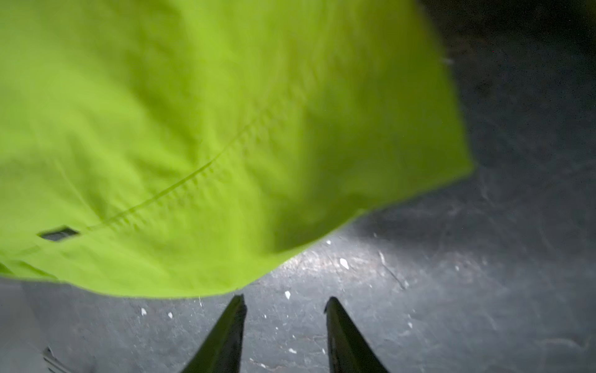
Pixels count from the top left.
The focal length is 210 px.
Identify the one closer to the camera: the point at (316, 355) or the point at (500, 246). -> It's the point at (500, 246).
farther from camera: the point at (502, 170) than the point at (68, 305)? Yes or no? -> no
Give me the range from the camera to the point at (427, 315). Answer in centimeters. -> Maybe 11.3 cm.
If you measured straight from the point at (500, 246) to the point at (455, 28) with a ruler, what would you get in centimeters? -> Approximately 8.8 cm.
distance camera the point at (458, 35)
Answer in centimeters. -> Looks like 8.2 cm.
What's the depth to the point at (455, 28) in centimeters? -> Around 8.2 cm.
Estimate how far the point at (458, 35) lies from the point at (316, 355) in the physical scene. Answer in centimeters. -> It's about 19.0 cm.
